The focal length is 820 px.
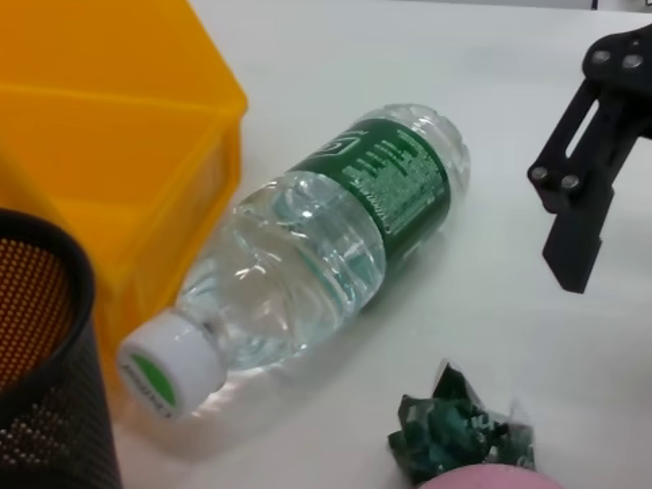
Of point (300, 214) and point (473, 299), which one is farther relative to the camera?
point (473, 299)

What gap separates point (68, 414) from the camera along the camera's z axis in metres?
0.180

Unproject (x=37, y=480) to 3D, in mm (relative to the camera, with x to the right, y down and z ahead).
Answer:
(-62, 51, 179)

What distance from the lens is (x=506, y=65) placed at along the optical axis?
0.537m

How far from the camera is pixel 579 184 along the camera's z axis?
24.8 cm

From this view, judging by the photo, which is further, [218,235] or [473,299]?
[473,299]

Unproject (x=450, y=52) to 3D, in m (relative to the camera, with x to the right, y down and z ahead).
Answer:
(0.084, -0.130, 0.554)

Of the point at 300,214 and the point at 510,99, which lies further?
the point at 510,99

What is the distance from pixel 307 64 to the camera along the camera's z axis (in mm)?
539

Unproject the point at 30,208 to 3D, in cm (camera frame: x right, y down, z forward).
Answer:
(-8.6, -1.0, 23.8)

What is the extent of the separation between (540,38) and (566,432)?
363 millimetres

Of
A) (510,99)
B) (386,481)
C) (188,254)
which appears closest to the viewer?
(386,481)

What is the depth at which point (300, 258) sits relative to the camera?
0.288 meters

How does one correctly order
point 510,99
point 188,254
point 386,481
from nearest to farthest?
point 386,481 < point 188,254 < point 510,99

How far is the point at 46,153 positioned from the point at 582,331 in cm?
24.8

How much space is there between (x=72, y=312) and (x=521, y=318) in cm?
19.2

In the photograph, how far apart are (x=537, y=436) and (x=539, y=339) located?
5.0 centimetres

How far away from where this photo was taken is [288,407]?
29.2 cm

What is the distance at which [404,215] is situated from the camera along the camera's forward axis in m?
0.319

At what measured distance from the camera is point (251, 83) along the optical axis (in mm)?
516

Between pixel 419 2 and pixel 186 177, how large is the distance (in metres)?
0.388

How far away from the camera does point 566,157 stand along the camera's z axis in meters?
0.255

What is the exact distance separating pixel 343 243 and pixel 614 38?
113mm
